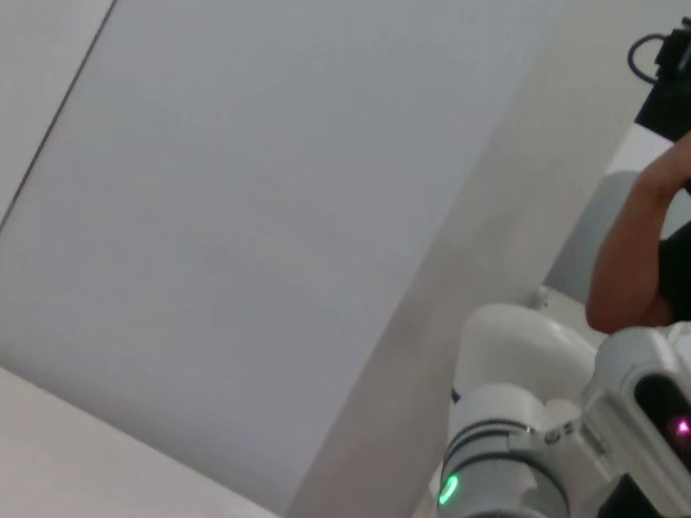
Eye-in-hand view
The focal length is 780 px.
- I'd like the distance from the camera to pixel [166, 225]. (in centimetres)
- 73.1 cm
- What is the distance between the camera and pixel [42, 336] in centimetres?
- 73.5 cm
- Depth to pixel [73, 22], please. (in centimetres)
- 67.8 cm
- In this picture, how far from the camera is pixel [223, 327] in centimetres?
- 73.7 cm
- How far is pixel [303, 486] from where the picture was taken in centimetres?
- 76.0 cm
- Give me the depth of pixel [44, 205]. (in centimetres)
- 72.7 cm
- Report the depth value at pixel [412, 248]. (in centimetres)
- 73.8 cm
